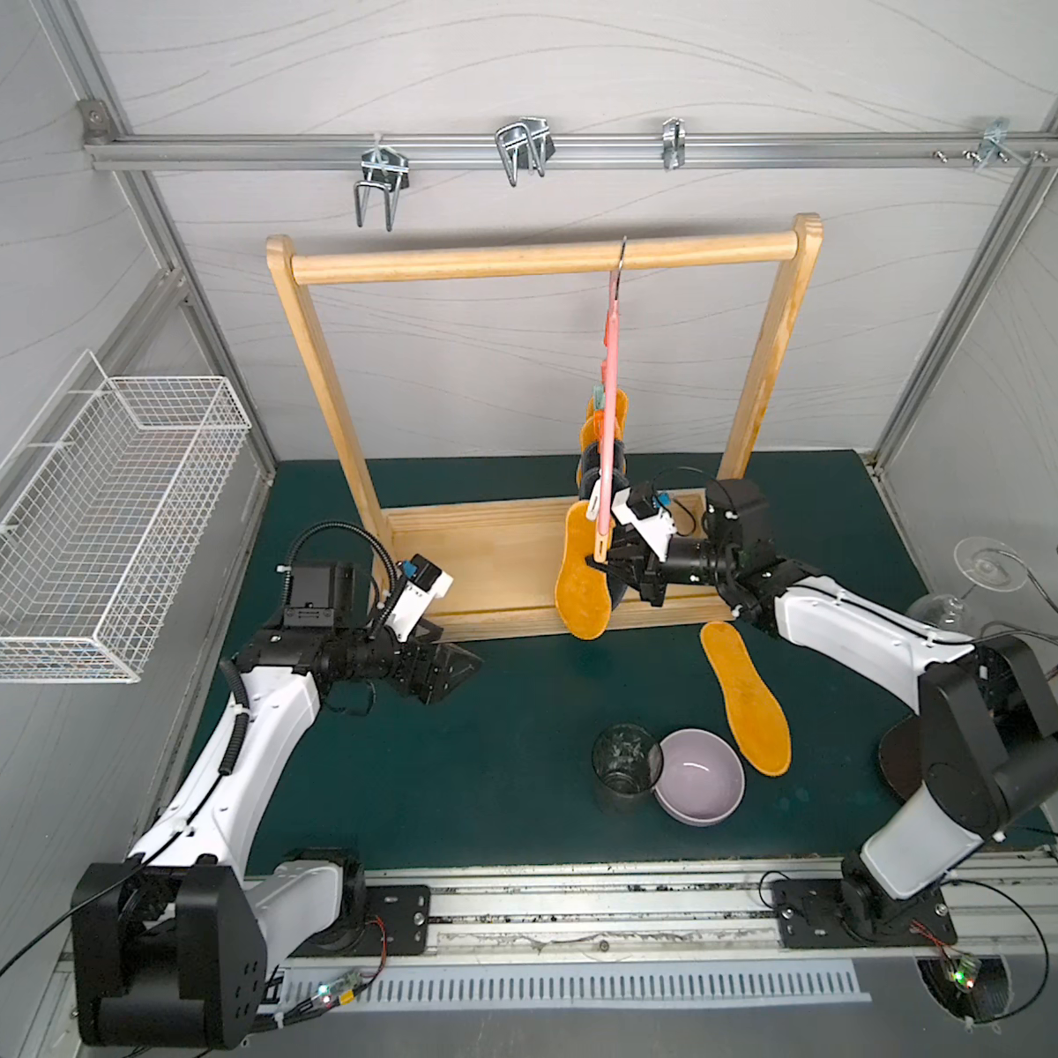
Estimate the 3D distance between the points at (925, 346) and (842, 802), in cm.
75.2
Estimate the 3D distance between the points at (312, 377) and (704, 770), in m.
0.688
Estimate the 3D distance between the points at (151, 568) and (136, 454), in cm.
25.0
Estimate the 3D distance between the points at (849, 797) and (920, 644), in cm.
42.4
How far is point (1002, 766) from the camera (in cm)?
46.7
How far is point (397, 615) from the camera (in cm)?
72.1
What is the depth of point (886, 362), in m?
1.124
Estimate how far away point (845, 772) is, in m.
0.867
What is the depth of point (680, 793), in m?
0.824
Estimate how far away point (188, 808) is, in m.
0.443
